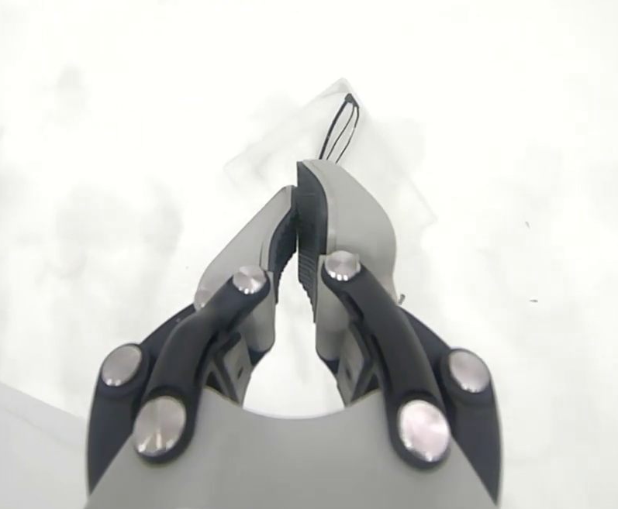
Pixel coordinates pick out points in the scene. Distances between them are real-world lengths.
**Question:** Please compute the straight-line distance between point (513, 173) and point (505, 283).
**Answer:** About 7 centimeters, straight-line.

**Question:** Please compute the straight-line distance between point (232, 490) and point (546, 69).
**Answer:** About 23 centimeters, straight-line.

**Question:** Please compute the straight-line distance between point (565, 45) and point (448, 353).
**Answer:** About 19 centimeters, straight-line.

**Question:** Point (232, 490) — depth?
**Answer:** Approximately 6 centimeters.

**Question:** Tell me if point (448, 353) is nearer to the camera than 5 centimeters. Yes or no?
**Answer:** No.

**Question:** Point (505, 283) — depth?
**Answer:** 22 centimeters from the camera.

